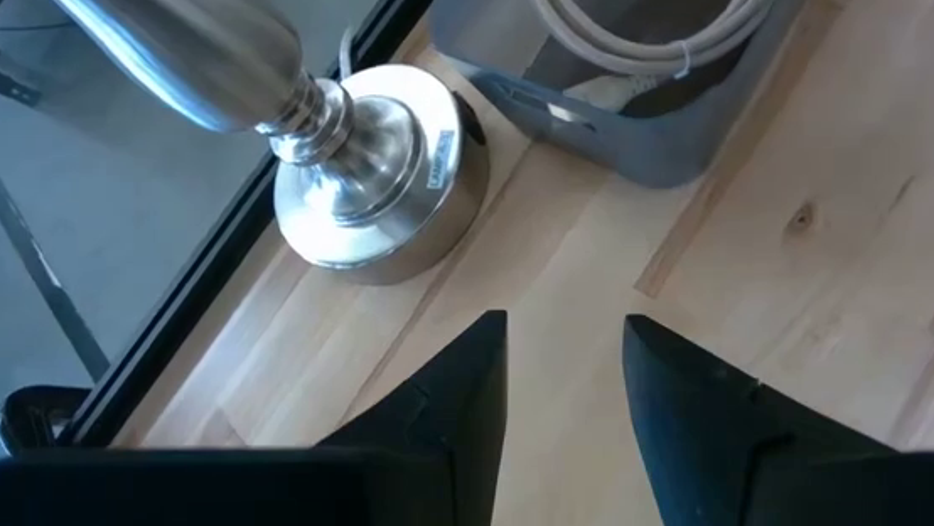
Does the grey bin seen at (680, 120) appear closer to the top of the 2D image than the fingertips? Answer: yes
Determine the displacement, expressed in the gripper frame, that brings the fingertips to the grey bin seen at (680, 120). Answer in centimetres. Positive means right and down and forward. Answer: [+5.6, -2.6, +12.7]
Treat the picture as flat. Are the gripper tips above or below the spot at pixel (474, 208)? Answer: below
